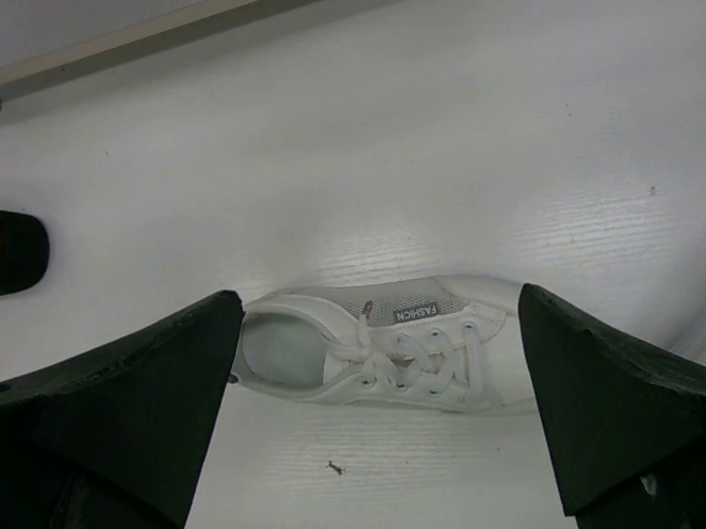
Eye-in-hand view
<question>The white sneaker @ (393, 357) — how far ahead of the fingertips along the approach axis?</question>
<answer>4 centimeters</answer>
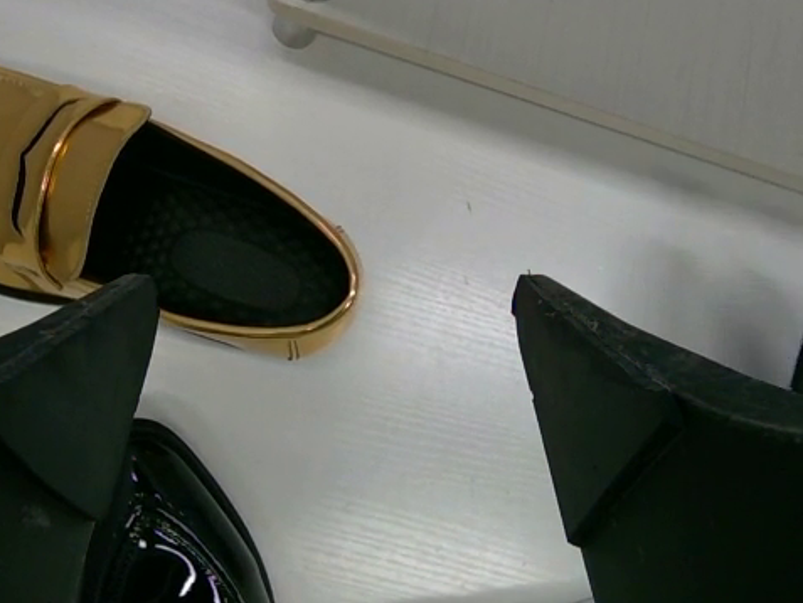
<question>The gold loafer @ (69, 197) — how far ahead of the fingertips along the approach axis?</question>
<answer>9 centimeters</answer>
